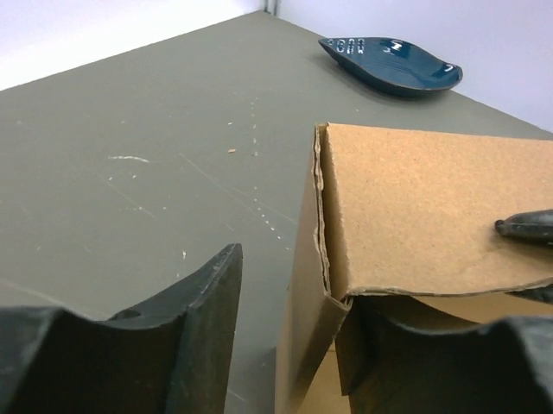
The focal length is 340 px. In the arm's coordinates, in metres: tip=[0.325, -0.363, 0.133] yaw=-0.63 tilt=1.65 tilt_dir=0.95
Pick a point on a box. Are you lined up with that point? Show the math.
Box: pixel (402, 206)
Where the gripper would land if it went straight down: (267, 352)
Gap right in the picture ≈ 0.024 m
Gap up in the picture ≈ -0.033 m (measured parallel to the ground, though from here the point appears above the landing spot)
Picture right, in the arm's axes = (cos(yaw), sin(yaw)) = (cos(-0.63), sin(-0.63)) = (0.808, -0.589)
Picture up, in the arm's axes = (-sin(yaw), cos(yaw)) = (0.589, 0.808)
Move = gap right × picture right + gap up × picture up = 0.024 × (0.808, -0.589) + (-0.033) × (0.589, 0.808) = (0.000, -0.041) m
Goal = tip + move = (0.325, -0.363) + (0.000, -0.041) = (0.325, -0.404) m
Distance to move = √(0.000² + (-0.041)²) = 0.041 m
Lined up (within 0.02 m)? 0.041 ≥ 0.02, so no
